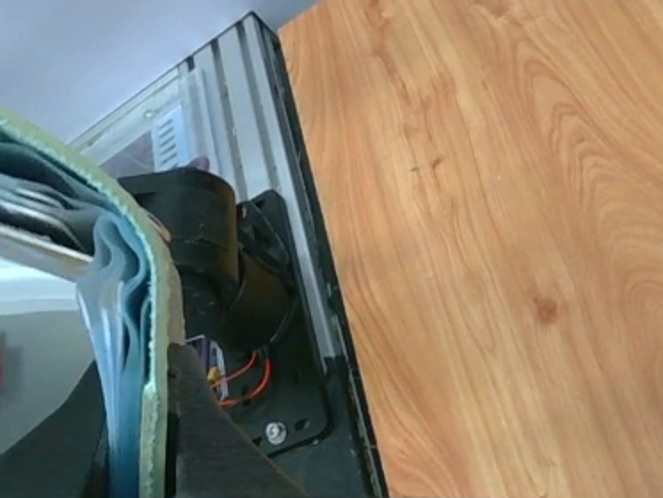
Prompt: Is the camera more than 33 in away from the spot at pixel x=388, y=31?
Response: No.

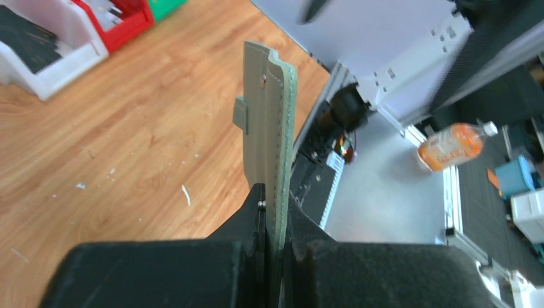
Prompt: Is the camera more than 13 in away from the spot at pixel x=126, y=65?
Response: Yes.

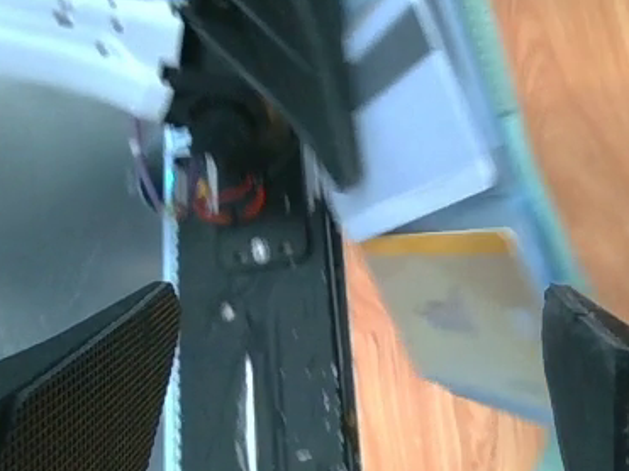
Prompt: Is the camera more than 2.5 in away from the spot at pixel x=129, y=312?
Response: Yes.

